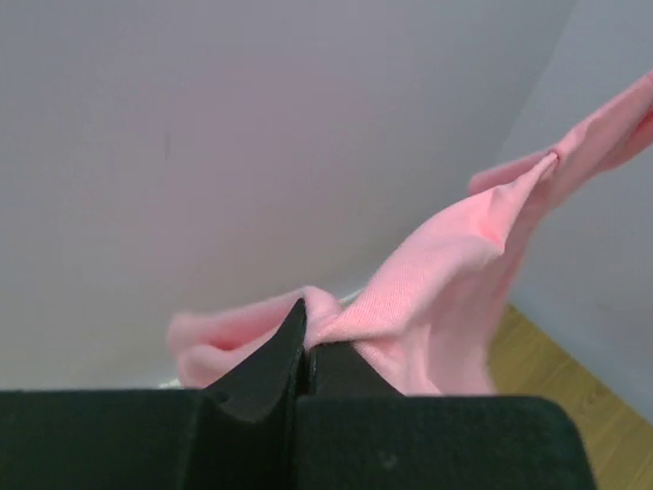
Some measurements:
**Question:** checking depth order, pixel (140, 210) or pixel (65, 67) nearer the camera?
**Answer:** Going with pixel (65, 67).

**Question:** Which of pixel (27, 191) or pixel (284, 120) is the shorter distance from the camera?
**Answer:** Pixel (27, 191) is closest.

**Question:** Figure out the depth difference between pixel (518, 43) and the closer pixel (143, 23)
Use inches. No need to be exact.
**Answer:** 11 in.

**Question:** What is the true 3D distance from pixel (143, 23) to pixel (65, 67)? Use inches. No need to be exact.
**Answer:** 2 in or so.

